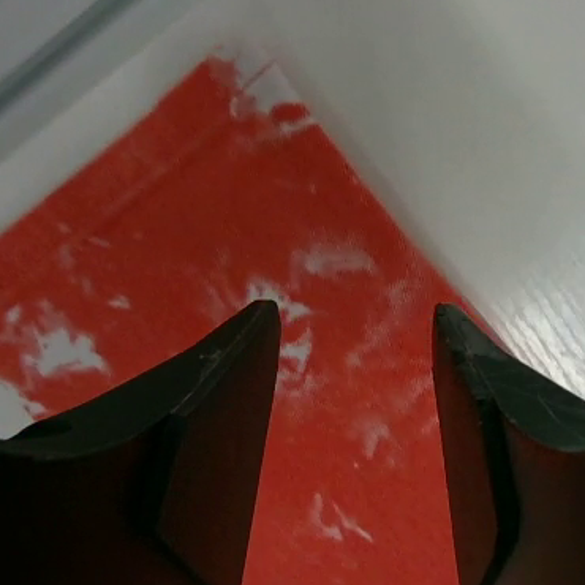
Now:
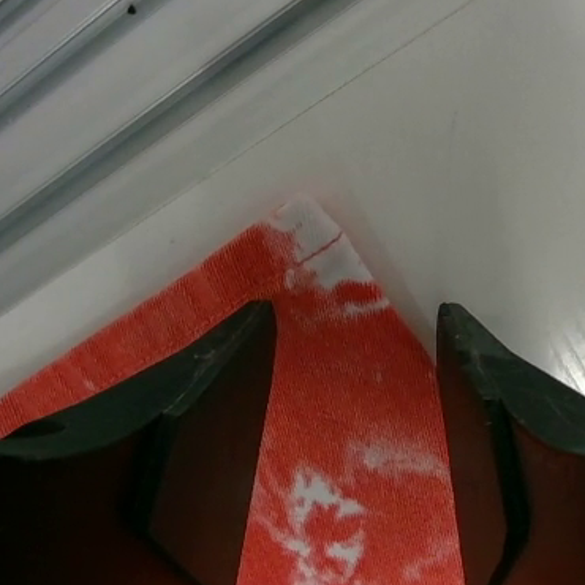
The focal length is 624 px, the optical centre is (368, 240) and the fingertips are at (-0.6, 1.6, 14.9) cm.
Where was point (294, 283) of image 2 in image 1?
[238, 111]
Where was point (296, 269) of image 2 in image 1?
[239, 97]
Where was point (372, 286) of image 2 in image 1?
[300, 105]
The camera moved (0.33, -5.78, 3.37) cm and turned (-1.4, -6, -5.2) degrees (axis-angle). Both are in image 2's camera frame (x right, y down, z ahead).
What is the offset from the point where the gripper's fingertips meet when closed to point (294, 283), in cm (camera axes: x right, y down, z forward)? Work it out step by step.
Match in image 1: (238, 111)
Lens distortion: small
With the camera's turn undone = (238, 111) rotated by (1.4, 6, 5.2) degrees = (317, 89)
Parallax in y = 89 − 283 = -194 px
Pixels from centre = 89 − 240 = -151 px
Depth = (focal length × move down − pixels from centre × move ahead) ÷ parallax = (624 × (-5.78) − (-151) × 3.37) ÷ (-194) = (-3606.72 − (-508.87)) ÷ (-194) = -3097.85 ÷ (-194) = 16.0 cm
Right of the camera = (x − centre x) × depth ÷ focal length = (294 − 368) × 16.0 ÷ 624 = -1.9 cm
Down from the camera = (y − centre y) × depth ÷ focal length = (283 − 240) × 16.0 ÷ 624 = 1.1 cm
Offset = (right, down, depth) − fingertips = (-1.9, 1.1, 16.0) − (-0.6, 1.6, 14.9) = (-1.3, -0.5, 1.1) cm
Between the fingers? maybe
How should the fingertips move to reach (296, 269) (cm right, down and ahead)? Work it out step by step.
Match in image 1: (239, 97)
Lens distortion: small
With the camera's turn undone = (239, 97) rotated by (1.4, 6, 5.2) degrees = (319, 75)
Parallax in y = 75 − 269 = -194 px
Pixels from centre = 75 − 240 = -165 px
Depth = (focal length × move down − pixels from centre × move ahead) ÷ parallax = (624 × (-5.78) − (-165) × 3.37) ÷ (-194) = (-3606.72 − (-556.05)) ÷ (-194) = -3050.67 ÷ (-194) = 15.7 cm
Right of the camera = (x − centre x) × depth ÷ focal length = (296 − 368) × 15.7 ÷ 624 = -1.8 cm
Down from the camera = (y − centre y) × depth ÷ focal length = (269 − 240) × 15.7 ÷ 624 = 0.7 cm
Offset = (right, down, depth) − fingertips = (-1.8, 0.7, 15.7) − (-0.6, 1.6, 14.9) = (-1.2, -0.9, 0.8) cm
Between the fingers? maybe
